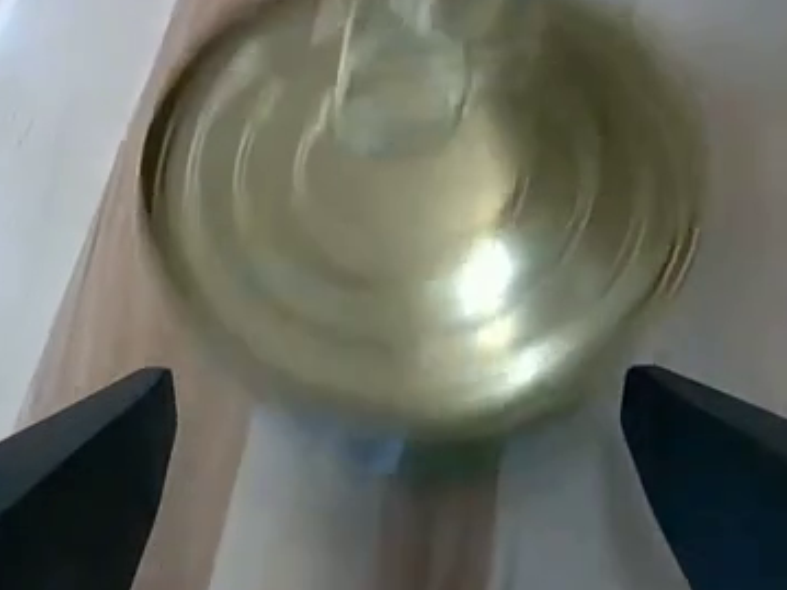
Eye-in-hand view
For the TCP to aim directly at the gold-toned tin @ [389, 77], the required in-plane correction is 0 centimetres to the left and 5 centimetres up.
Depth-wise, along the approach, the gold-toned tin lies in front of the fingers by 1 centimetre.
